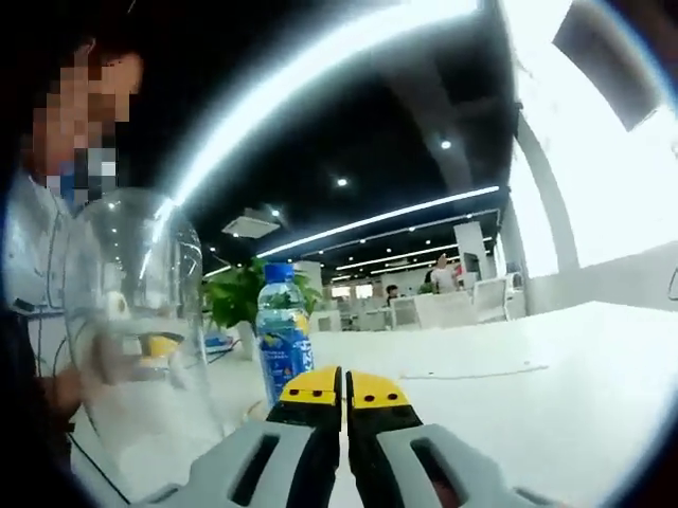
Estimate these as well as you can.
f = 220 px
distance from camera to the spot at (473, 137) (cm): 241
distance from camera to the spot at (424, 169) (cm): 311
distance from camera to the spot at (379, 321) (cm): 446
